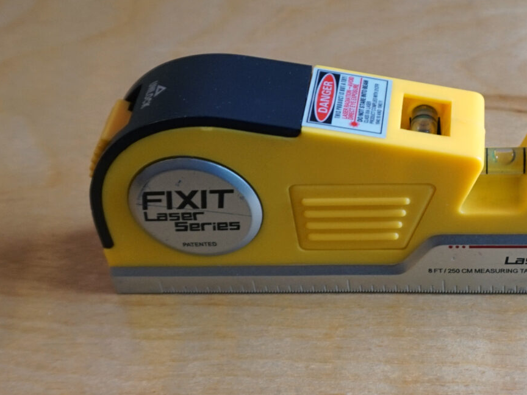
Do you know how wide the black top cover at column 207, row 104 is?
0.9 inches.
How far back from the lens is the yellow plastic housing at column 385, row 185?
17.0 inches.
Sanity check: how long is the circular silver label at column 195, row 206 really?
1.7 inches.
